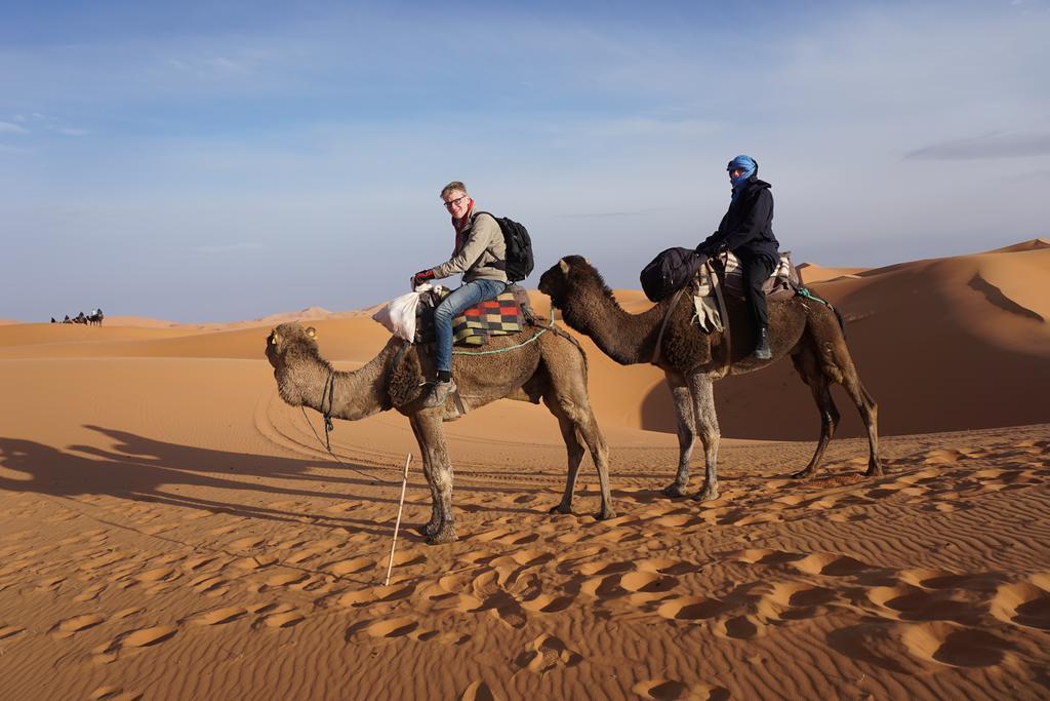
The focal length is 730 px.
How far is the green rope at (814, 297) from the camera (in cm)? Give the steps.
Edge pixels: (795, 292), (832, 305)
Actual span ≈ 41.9 cm
Span in pixels = √((832 - 795)² + (305 - 292)²) = 39 px
Distance = focal length · actual span / span in pixels = 730 · 41.9 / 39 = 784.3 cm
